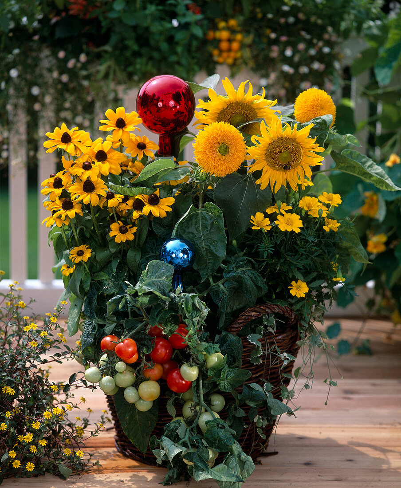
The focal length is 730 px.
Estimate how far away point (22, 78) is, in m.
2.68
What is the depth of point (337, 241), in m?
1.51
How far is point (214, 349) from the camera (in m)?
1.34
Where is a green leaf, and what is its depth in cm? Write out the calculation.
Pixel: (204, 237)
Opposite edges: (197, 208), (211, 273)
Size in pixels = sqrt((211 - 197)^2 + (273 - 208)^2) = 66 px
True size ≈ 13.0 cm
Distance = focal length * true size / size in pixels = 730 * 13.0 / 66 = 143.8 cm
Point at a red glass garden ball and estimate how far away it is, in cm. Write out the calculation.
Pixel: (166, 104)
Opposite edges: (159, 76), (172, 133)
Size in pixels = sqrt((172 - 159)^2 + (133 - 76)^2) = 58 px
True size ≈ 12.5 cm
Distance = focal length * true size / size in pixels = 730 * 12.5 / 58 = 157.3 cm
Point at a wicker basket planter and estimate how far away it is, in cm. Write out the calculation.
Pixel: (256, 376)
Opposite edges: (133, 458), (297, 332)
Size in pixels = sqrt((297 - 133)^2 + (458 - 332)^2) = 207 px
True size ≈ 41.9 cm
Distance = focal length * true size / size in pixels = 730 * 41.9 / 207 = 147.8 cm
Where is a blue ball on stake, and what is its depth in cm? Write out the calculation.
Pixel: (177, 257)
Opposite edges: (175, 237), (181, 291)
Size in pixels = sqrt((181 - 175)^2 + (291 - 237)^2) = 54 px
True size ≈ 10.4 cm
Distance = focal length * true size / size in pixels = 730 * 10.4 / 54 = 140.6 cm
